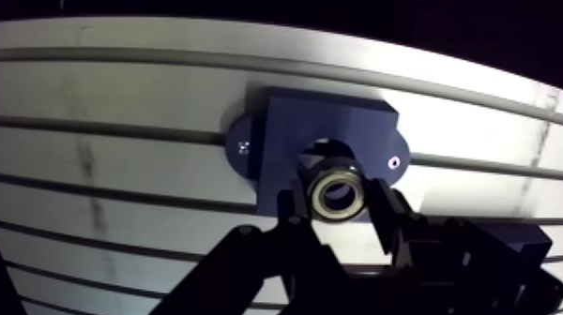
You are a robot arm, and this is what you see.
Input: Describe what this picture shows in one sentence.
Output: A dark gripper holds a ring-ended cylindrical part in front of a dark blue block with rounded side tabs, which is set against a pale slatted surface.
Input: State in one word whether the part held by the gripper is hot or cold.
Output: Unknown
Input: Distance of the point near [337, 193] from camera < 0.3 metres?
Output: yep
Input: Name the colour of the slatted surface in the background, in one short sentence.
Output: The slatted surface is whitish.
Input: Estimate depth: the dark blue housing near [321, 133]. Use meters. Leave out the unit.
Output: 0.20
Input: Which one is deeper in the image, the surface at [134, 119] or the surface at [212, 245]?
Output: surface at [212, 245]
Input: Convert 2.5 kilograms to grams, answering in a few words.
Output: 2,500 grams
